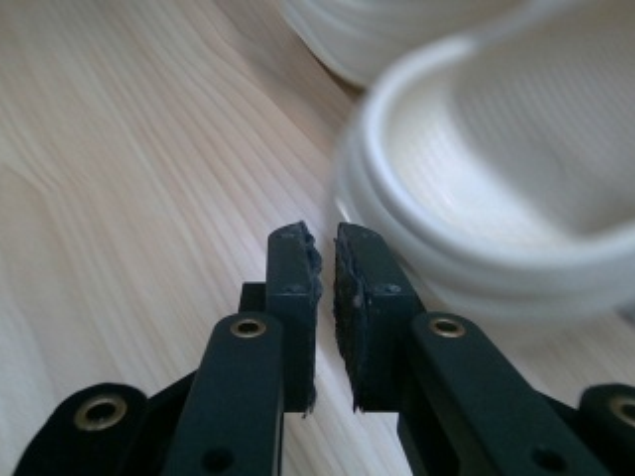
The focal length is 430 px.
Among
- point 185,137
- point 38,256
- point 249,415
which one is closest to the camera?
point 249,415

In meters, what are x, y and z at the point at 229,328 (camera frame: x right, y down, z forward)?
(-0.015, 0.015, 0.071)

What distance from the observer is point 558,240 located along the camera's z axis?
17.0cm

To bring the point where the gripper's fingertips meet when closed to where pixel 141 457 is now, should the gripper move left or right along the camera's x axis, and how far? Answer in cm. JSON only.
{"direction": "left", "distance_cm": 2.4}

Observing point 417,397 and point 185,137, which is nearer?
point 417,397

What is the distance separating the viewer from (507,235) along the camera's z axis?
17.0cm

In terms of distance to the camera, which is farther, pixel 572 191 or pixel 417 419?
pixel 572 191

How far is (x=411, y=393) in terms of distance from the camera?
74mm

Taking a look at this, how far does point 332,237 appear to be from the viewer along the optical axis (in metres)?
0.168

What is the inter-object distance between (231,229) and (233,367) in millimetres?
109

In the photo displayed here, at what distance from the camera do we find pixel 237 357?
0.064 m

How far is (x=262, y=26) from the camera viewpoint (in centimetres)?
22.0

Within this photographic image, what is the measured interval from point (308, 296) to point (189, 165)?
12.1 cm

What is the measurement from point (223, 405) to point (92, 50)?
0.214m

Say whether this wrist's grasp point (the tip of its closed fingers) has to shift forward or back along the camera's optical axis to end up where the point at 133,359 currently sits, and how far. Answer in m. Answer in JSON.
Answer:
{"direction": "forward", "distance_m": 0.030}

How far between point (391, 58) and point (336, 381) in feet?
0.432

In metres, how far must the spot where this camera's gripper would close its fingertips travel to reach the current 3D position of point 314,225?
0.059

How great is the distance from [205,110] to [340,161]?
0.067 meters

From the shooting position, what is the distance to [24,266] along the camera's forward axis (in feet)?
0.507

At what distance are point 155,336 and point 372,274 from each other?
97mm

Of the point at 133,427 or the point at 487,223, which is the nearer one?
the point at 133,427

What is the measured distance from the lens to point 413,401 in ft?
0.240

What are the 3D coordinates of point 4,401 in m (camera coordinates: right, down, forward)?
(-0.103, 0.054, 0.134)

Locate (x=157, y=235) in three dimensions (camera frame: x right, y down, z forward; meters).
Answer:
(-0.062, -0.001, 0.164)

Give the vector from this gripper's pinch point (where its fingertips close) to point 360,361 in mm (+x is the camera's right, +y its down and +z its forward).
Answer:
(7, 16, -32)

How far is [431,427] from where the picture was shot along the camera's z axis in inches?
2.64

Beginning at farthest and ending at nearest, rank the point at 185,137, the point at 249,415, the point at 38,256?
1. the point at 185,137
2. the point at 38,256
3. the point at 249,415
